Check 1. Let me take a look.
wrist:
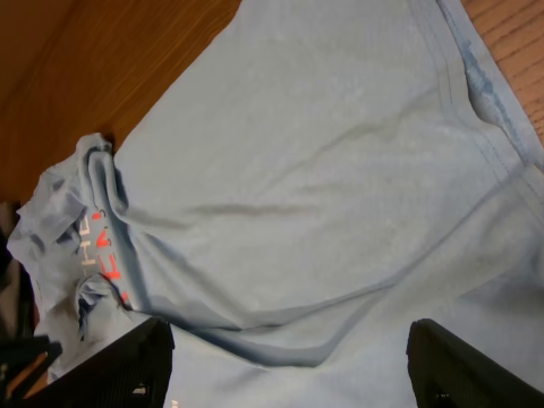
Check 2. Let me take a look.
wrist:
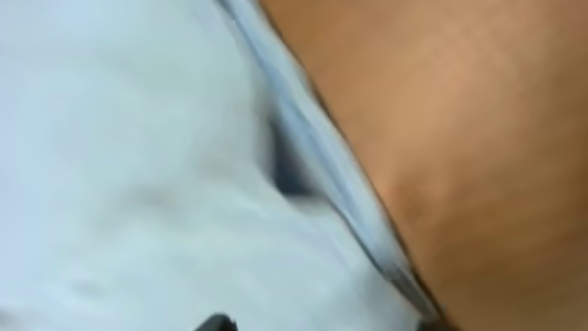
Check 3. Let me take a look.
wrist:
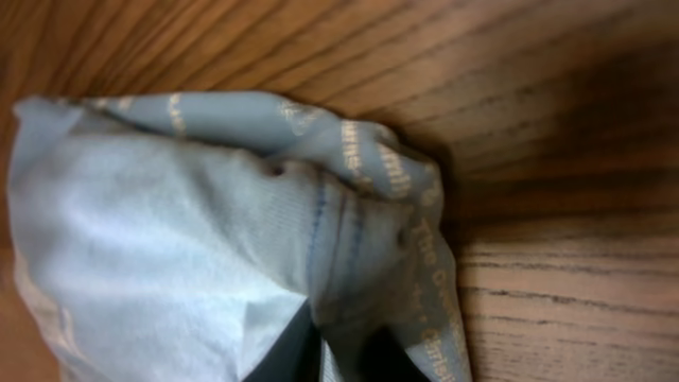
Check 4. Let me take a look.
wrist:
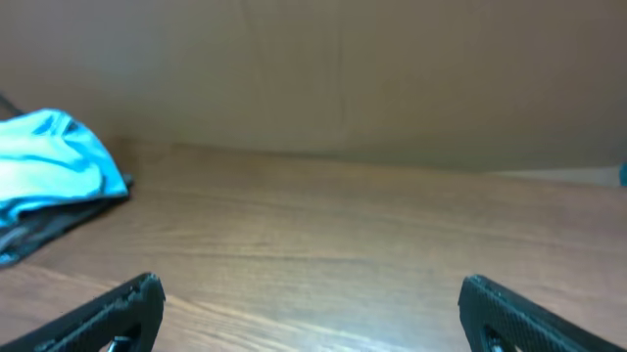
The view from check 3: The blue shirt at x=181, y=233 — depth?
It's roughly 11.2 cm from the lens.
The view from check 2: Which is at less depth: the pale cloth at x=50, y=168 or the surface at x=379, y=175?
That would be the surface at x=379, y=175.
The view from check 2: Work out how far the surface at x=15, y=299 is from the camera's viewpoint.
That's 26.1 cm.
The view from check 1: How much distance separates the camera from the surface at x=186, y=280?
37.1 cm or so.
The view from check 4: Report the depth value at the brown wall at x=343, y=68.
About 53.9 cm.
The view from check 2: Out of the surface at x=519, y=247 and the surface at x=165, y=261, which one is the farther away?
It's the surface at x=165, y=261.
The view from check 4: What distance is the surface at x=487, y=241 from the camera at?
50.5 cm, roughly.
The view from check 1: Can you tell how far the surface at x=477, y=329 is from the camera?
I'd say 21.9 cm.
